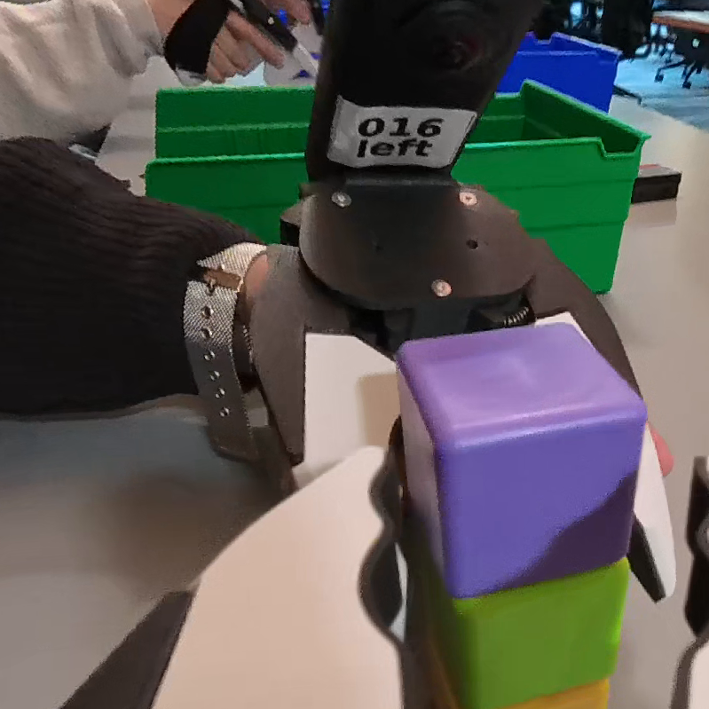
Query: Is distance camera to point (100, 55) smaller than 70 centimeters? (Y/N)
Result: N
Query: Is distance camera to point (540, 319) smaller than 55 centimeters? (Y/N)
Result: Y
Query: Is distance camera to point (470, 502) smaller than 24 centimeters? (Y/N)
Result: Y
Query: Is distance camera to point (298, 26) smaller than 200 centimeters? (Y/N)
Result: Y
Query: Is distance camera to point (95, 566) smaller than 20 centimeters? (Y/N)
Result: N
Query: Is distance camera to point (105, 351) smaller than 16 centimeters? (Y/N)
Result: N
